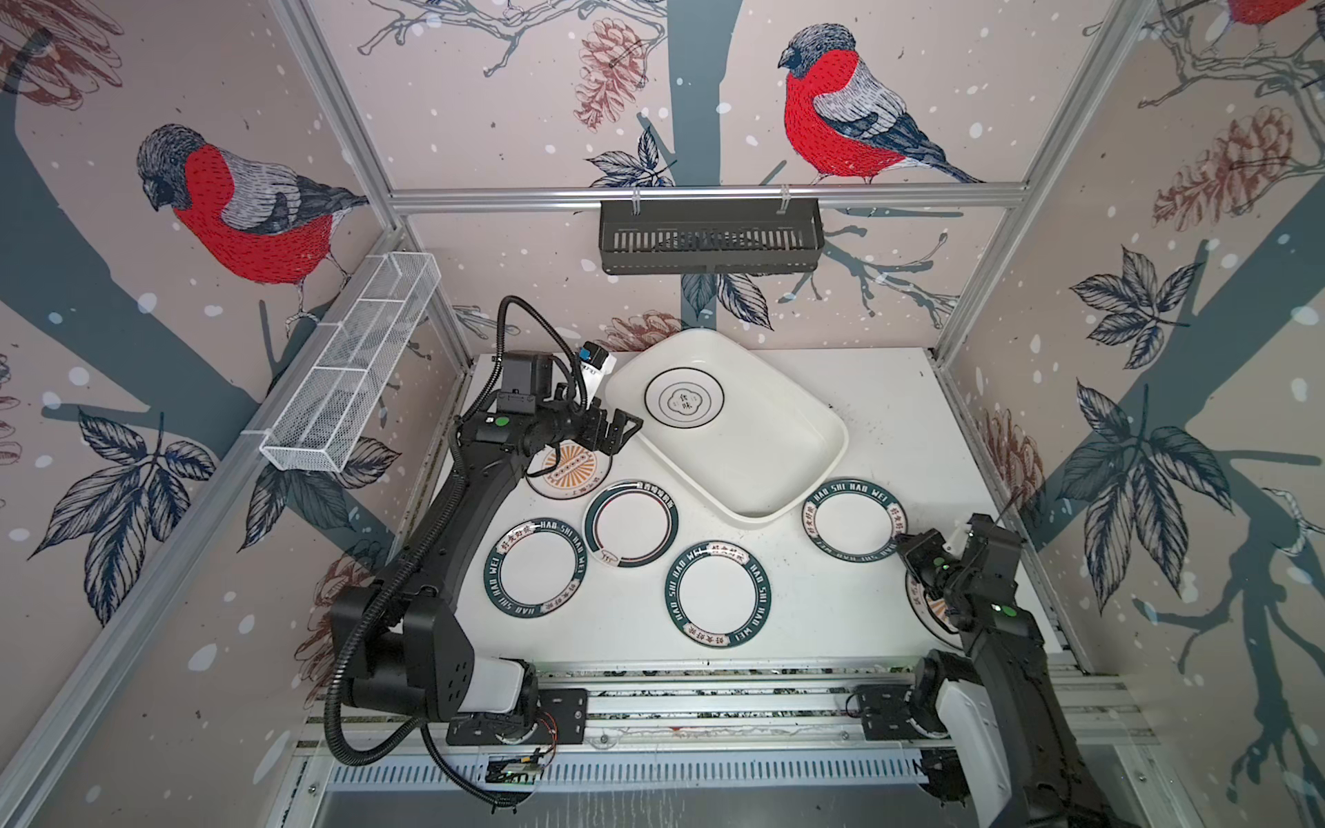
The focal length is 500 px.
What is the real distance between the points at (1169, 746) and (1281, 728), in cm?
20.4
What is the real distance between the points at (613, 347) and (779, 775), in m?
0.916
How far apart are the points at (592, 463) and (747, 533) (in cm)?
34.2
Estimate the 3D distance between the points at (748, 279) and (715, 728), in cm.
85.3
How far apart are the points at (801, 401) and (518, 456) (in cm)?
65.2
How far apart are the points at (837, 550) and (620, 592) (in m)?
0.384
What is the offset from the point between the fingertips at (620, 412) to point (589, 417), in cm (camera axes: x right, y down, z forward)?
-3.4, 0.3, -9.9
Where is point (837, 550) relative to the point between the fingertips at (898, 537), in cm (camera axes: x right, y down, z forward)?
-10.3, 2.4, 0.6
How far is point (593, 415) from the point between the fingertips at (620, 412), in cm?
10.8
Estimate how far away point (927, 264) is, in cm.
108.4
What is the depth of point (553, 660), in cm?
80.6
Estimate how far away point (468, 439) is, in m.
0.562
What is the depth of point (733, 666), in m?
0.813
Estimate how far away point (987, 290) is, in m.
1.095
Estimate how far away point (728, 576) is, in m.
0.888
